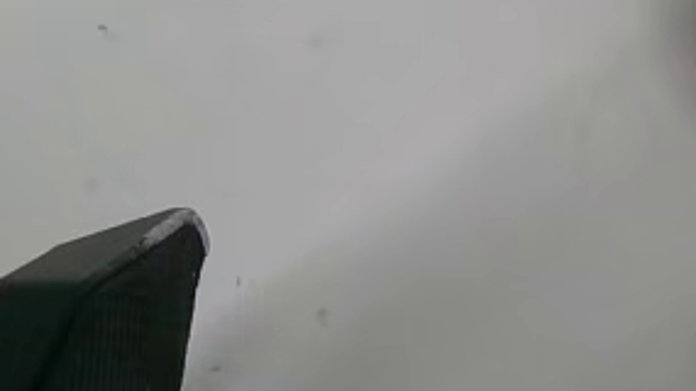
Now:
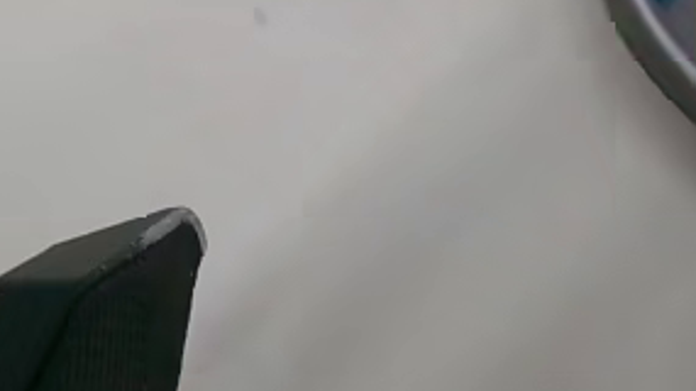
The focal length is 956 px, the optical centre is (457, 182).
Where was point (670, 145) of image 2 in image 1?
out of view
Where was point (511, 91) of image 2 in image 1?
[576, 66]
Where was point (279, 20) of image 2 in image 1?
out of view
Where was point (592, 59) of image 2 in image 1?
[664, 45]
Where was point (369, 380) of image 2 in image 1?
[388, 343]
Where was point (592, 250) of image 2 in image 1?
[642, 240]
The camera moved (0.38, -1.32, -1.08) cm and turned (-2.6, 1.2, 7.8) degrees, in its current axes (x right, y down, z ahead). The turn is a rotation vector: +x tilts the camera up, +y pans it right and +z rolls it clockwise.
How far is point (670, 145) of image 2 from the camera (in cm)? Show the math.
In image 1: out of view, so can't triangulate
Estimated depth: about 17.1 cm
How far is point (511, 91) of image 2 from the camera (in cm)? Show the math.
In image 1: (576, 66)
Lens distortion: small
Without the rotation = (576, 66) rotated by (2.6, -1.2, -7.8) degrees = (537, 8)
Disparity in y = 8 - 91 = -83 px
Pixels from centre = 8 - 182 = -174 px
Depth = (focal length * move down - pixels from centre * move ahead) / disparity = (956 * (-1.32) - (-174) * (-1.08)) / (-83) = (-1261.92 - 187.92) / (-83) = -1449.84 / (-83) = 17.5 cm
